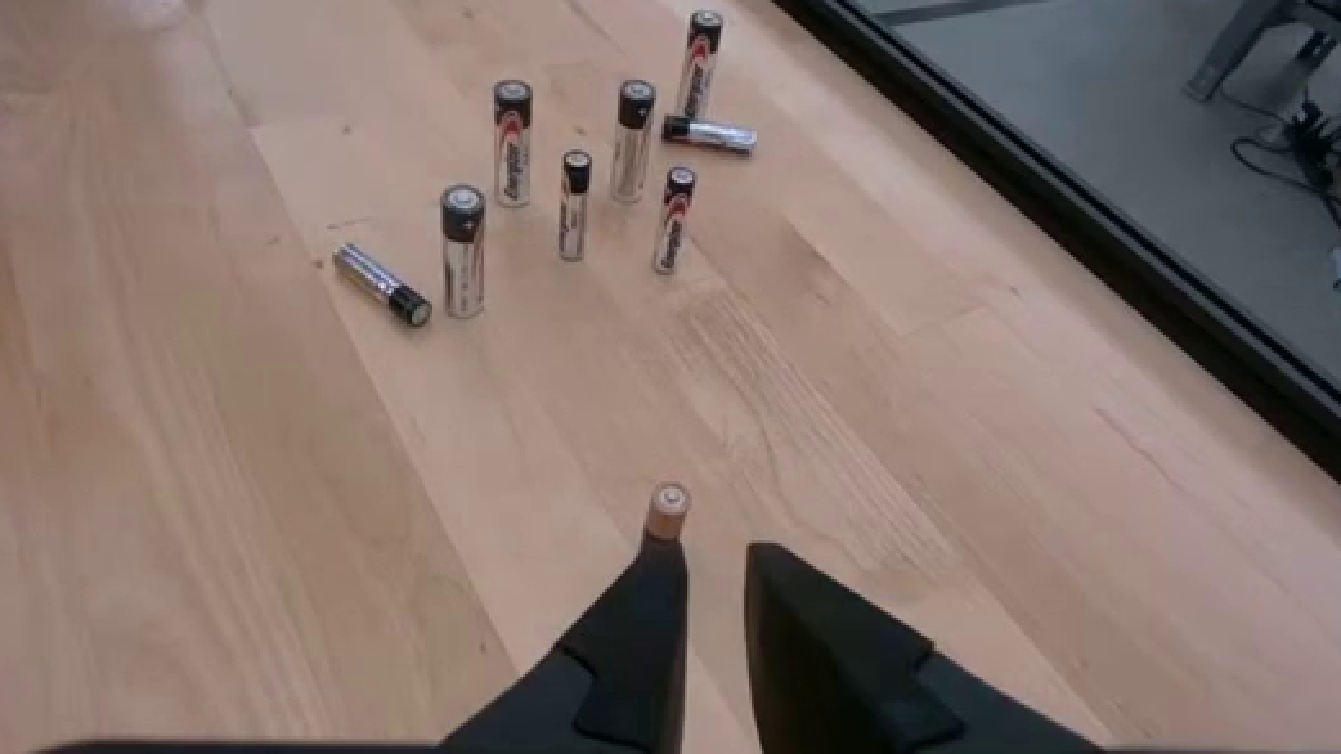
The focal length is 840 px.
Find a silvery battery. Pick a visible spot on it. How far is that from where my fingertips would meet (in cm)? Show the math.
Where the fingertips would meet: at (719, 563), depth: about 10.9 cm
Silvery battery: at (703, 34), depth: about 35.8 cm
Ahead = object depth - fingertip depth = 35.8 - 10.9 = 24.9 cm
Right of the fingertips: about 1.7 cm
Down from the fingertips: about -18.4 cm
Total distance = sqrt(ahead^2 + right^2 + down^2) = sqrt(24.9^2 + 1.7^2 + (-18.4)^2) = 31.0 cm
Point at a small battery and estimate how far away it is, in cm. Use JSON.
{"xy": [459, 202], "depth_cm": 26.4}
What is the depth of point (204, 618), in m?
0.221
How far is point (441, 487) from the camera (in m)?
0.256
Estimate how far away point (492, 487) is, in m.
0.258
